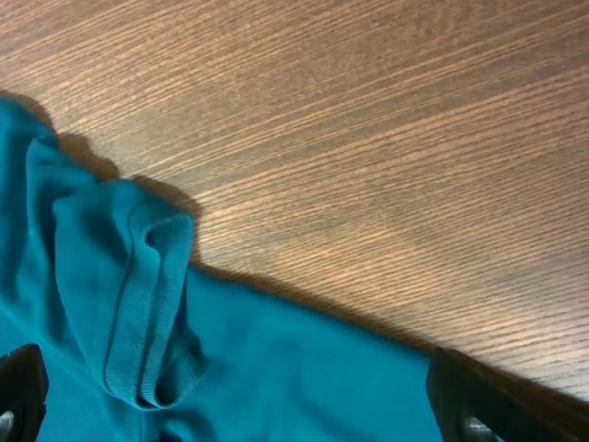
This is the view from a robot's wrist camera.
- depth of the blue fabric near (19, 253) (centimeters): 25.3
- the blue fabric horizontal side vs hand: left
